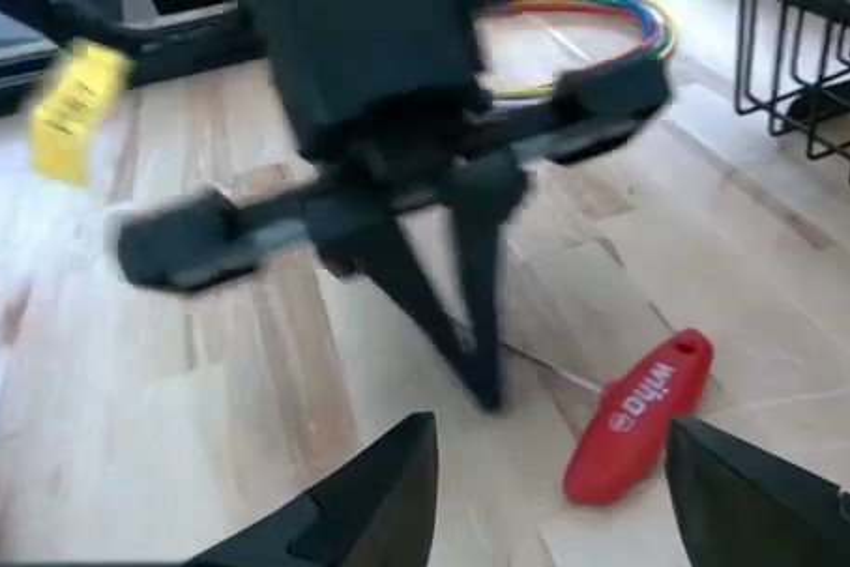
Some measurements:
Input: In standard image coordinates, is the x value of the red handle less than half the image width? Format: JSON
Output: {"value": "no"}
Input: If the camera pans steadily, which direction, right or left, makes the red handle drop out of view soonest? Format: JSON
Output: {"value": "left"}
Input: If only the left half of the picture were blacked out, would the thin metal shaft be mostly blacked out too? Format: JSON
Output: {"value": "no"}
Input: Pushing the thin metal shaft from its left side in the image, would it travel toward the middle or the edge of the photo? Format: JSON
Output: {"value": "the edge"}
